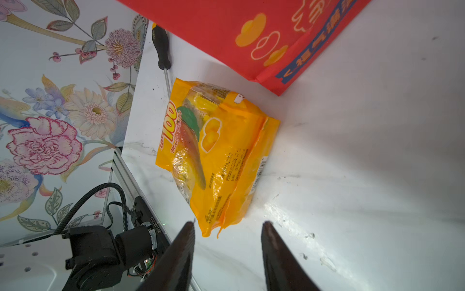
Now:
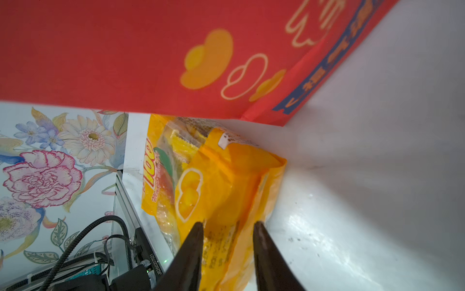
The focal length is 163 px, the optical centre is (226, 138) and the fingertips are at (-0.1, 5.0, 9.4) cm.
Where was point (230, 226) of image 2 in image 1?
[242, 149]
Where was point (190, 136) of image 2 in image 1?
[212, 96]
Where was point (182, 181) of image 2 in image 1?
[206, 126]
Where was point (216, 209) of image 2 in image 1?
[233, 140]
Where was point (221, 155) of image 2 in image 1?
[237, 106]
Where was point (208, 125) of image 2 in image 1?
[226, 89]
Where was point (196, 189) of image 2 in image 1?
[216, 131]
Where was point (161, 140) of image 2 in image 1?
[184, 102]
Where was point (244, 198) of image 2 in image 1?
[253, 131]
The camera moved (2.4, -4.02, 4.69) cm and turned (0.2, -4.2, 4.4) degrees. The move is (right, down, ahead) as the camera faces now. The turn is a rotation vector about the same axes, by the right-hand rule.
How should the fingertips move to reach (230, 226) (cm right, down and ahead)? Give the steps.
Same point in image 1: (242, 149)
Lens distortion: small
Corrected for the turn = (242, 149) rotated by (-0.2, 4.2, -4.4) degrees = (255, 148)
Disparity in y = 148 − 226 = -78 px
Pixels from centre = 148 − 138 = 10 px
Depth = (focal length × move down − pixels from centre × move ahead) / disparity = (163 × (-4.02) − 10 × 4.69) / (-78) = (-655.26 − 46.9) / (-78) = -702.16 / (-78) = 9.0 cm
Right of the camera ≈ 0.2 cm
Down from the camera ≈ 4.6 cm
Offset = (right, down, depth) − fingertips = (0.2, 4.6, 9.0) − (-0.1, 5.0, 9.4) = (0.3, -0.4, -0.4) cm
Between the fingers? yes
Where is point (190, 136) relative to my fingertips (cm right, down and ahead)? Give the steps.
Same point in image 1: (212, 96)
Lens distortion: small, but non-square pixels can throw off triangulation
Depth by eye ≈ 13.5 cm
Right of the camera = (x − centre x) × depth / focal length = (190 − 226) × 13.5 / 163 = -3.0 cm
Down from the camera = (y − centre y) × depth / focal length = (136 − 138) × 13.5 / 163 = -0.2 cm
Offset = (right, down, depth) − fingertips = (-3.0, -0.2, 13.5) − (-0.1, 5.0, 9.4) = (-2.9, -5.2, 4.1) cm
Between the fingers? no
